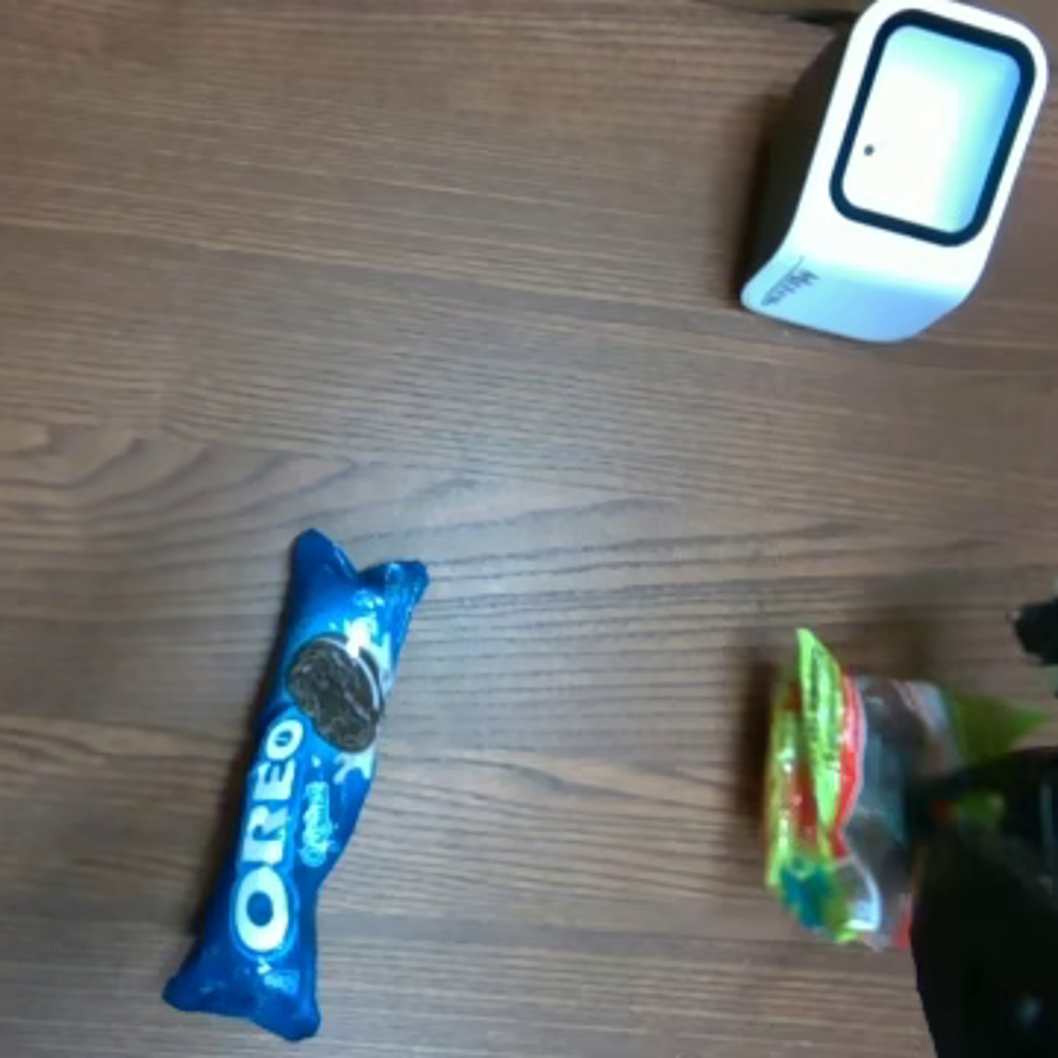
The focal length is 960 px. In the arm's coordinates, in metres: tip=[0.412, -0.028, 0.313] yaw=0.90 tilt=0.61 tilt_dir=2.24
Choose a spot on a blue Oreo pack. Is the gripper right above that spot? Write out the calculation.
Blue Oreo pack: pixel (248, 974)
Where the gripper would land: (280, 711)
Gap right in the picture ≈ -0.011 m
Gap up in the picture ≈ -0.098 m
Picture right, in the arm's axes = (cos(yaw), sin(yaw)) = (cos(0.90), sin(0.90)) = (0.622, 0.783)
Picture up, in the arm's axes = (-sin(yaw), cos(yaw)) = (-0.783, 0.622)
Move = gap right * picture right + gap up * picture up = -0.011 * (0.622, 0.783) + (-0.098) * (-0.783, 0.622) = (0.070, -0.070) m
Goal = tip + move = (0.412, -0.028) + (0.070, -0.070) = (0.482, -0.098) m
Length of the move = sqrt(0.070^2 + (-0.070)^2) = 0.099 m
Lined up (within 0.02 m)? 0.099 >= 0.02, so no
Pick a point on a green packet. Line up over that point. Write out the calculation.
Green packet: pixel (874, 733)
Where the gripper would land: (280, 711)
Gap right in the picture ≈ 0.241 m
Gap up in the picture ≈ -0.008 m
Picture right, in the arm's axes = (cos(yaw), sin(yaw)) = (cos(0.90), sin(0.90)) = (0.622, 0.783)
Picture up, in the arm's axes = (-sin(yaw), cos(yaw)) = (-0.783, 0.622)
Move = gap right * picture right + gap up * picture up = 0.241 * (0.622, 0.783) + (-0.008) * (-0.783, 0.622) = (0.156, 0.184) m
Goal = tip + move = (0.412, -0.028) + (0.156, 0.184) = (0.568, 0.156) m
Length of the move = sqrt(0.156^2 + 0.184^2) = 0.241 m
Already lined up (within 0.02 m)? 0.241 >= 0.02, so no
